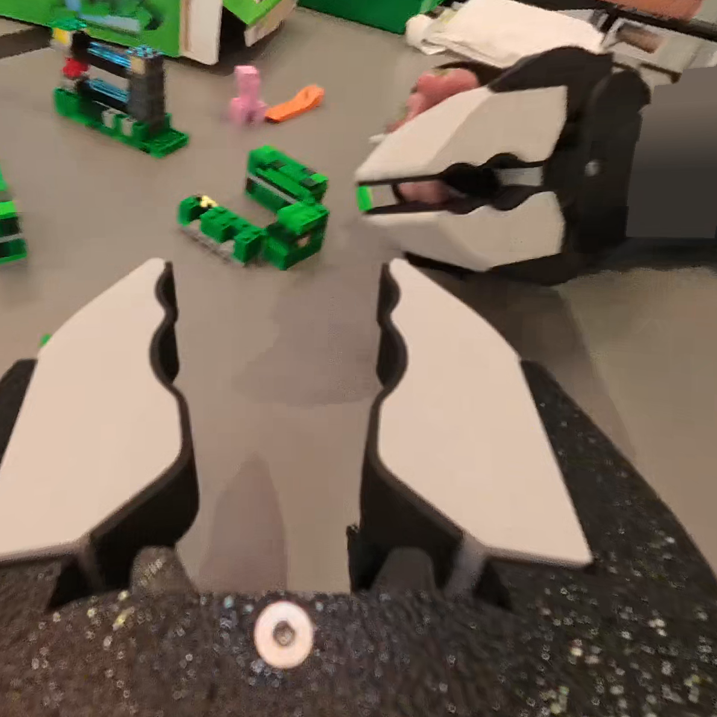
How do the L-shaped green Lego build seen at (299,232) and the spot at (161,8) compare, which is closer to the camera?
1: the spot at (161,8) 2: the L-shaped green Lego build seen at (299,232)
2
What is the distance between the small green brick seen at (363,198) and the spot at (184,390), measured point to point?
1: 2.5 cm 2: 10.6 cm 3: 5.2 cm
2
Need the farther of the small green brick seen at (363,198) and the spot at (476,182) from the camera.
1: the small green brick seen at (363,198) 2: the spot at (476,182)
2
I'd like the distance from the camera to the spot at (349,381).
1: 21.9 cm 2: 71.9 cm 3: 39.7 cm
1
In three-dimensional space, how far apart are the spot at (341,220) and the L-shaped green Lego build seen at (299,232)?
1: 11.6 cm 2: 3.5 cm 3: 6.4 cm
3
Checking: how far is the spot at (161,8) from the spot at (349,381)?
1: 25.7 cm 2: 38.8 cm 3: 58.5 cm
2
Report the point-to-point distance between the spot at (596,233) and the spot at (476,182).
1: 2.3 cm 2: 3.5 cm 3: 5.3 cm 4: 8.1 cm
3
From the camera, how far is the spot at (596,233)?
1: 31.1 cm 2: 15.4 cm 3: 10.8 cm 4: 21.9 cm
4
